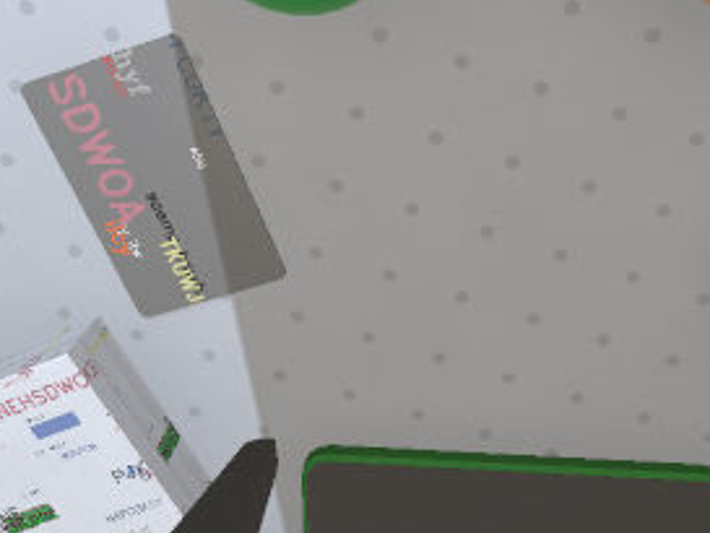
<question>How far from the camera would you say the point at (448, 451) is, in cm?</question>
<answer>31.2 centimeters</answer>
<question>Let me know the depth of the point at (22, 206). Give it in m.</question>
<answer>0.291 meters</answer>
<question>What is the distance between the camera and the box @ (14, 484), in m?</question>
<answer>0.313 meters</answer>
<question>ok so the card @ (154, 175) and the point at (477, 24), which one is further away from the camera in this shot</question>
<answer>The card @ (154, 175)</answer>
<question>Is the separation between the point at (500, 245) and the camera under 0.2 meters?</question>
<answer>Nope</answer>
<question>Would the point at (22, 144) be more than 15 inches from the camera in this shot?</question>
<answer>Nope</answer>
